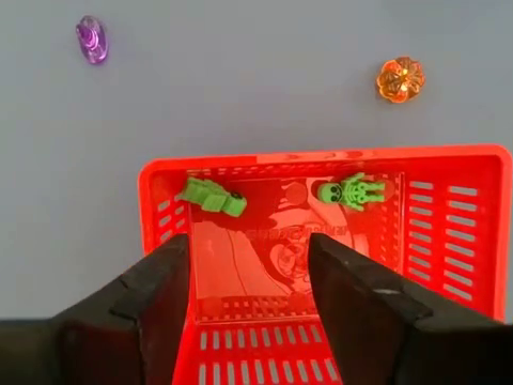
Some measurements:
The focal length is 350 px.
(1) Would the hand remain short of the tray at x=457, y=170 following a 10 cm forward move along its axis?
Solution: no
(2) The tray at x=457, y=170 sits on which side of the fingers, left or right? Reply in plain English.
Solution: To reach the tray at x=457, y=170, the hand has to go right.
